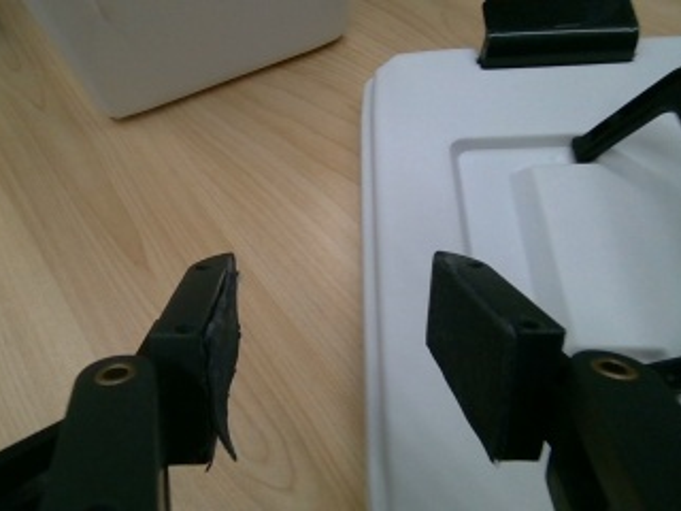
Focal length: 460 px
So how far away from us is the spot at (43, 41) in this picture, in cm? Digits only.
30.2
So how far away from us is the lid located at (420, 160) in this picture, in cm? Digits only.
20.5
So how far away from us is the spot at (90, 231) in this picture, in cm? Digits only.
22.3
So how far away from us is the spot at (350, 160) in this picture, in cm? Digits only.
24.0
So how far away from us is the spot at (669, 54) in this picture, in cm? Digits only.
22.8
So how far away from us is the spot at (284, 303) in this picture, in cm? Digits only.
20.2
